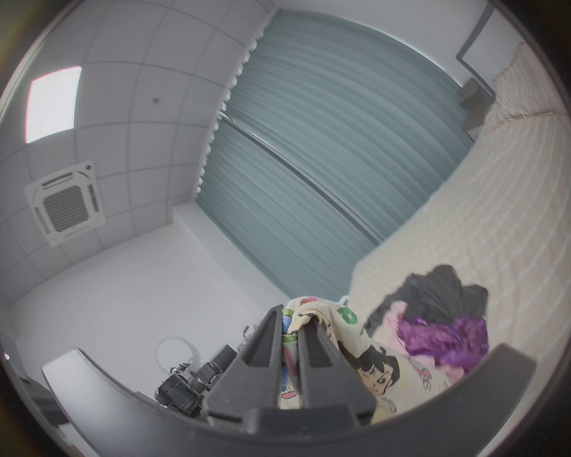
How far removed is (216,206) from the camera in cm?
237.2

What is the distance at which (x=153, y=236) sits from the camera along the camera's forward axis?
2.109 metres

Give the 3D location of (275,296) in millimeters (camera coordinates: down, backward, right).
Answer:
(1032, -2197, -144)

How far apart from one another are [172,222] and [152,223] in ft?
1.341

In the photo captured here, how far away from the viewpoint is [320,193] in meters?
1.511

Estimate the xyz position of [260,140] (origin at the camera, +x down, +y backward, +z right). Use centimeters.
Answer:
(-99.9, -160.5, -27.6)

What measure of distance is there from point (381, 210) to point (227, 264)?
209.5cm

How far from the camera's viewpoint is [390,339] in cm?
38.9

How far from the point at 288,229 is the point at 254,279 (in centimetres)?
98.6

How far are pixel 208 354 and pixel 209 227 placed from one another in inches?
75.03

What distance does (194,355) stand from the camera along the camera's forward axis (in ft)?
4.521

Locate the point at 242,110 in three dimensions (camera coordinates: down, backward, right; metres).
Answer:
(-1.456, -1.574, -0.522)

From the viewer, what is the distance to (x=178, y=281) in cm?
191.9

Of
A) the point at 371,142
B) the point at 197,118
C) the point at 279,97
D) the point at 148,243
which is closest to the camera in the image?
the point at 371,142

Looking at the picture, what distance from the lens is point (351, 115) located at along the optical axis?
112.2 cm

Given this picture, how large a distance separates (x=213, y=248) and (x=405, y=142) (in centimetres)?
268.2

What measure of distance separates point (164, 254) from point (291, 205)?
2.132 meters

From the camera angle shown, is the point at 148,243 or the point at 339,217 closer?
the point at 339,217

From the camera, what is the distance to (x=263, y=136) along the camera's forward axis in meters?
1.566

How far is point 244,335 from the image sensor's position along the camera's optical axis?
1.851 m

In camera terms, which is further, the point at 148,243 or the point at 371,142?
the point at 148,243

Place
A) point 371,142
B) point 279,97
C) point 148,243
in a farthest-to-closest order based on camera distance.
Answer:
point 148,243
point 279,97
point 371,142

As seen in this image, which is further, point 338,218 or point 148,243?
point 148,243
